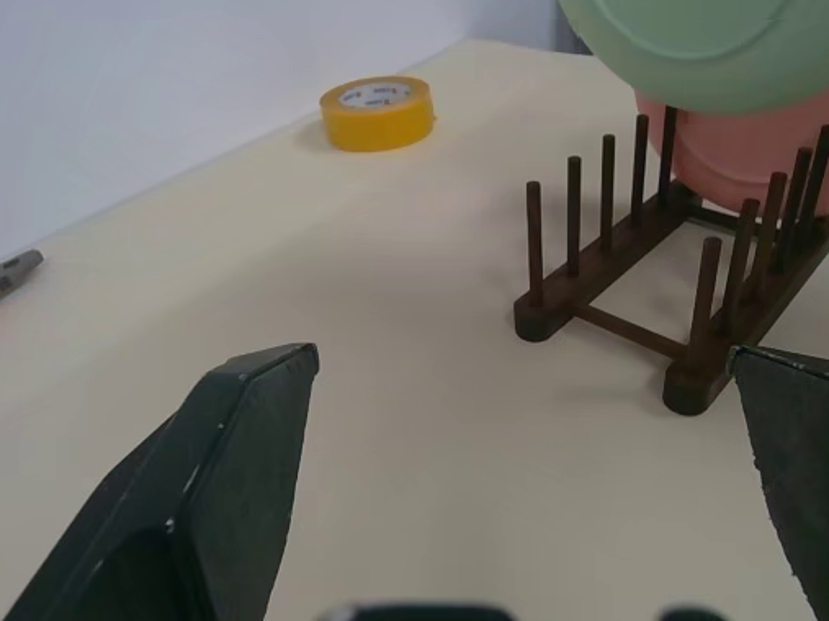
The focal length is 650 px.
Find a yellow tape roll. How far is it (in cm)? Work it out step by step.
Pixel: (376, 111)
Endpoints: (323, 119), (432, 108)
Apparent span = sqrt((432 - 323)^2 + (119 - 108)^2) = 110 px
Physical span ≈ 10.2 cm
Distance = focal length * physical span / apparent span = 650 * 10.2 / 110 = 60.3 cm
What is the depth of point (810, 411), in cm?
8.1
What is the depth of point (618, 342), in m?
0.358
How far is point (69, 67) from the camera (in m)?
0.492
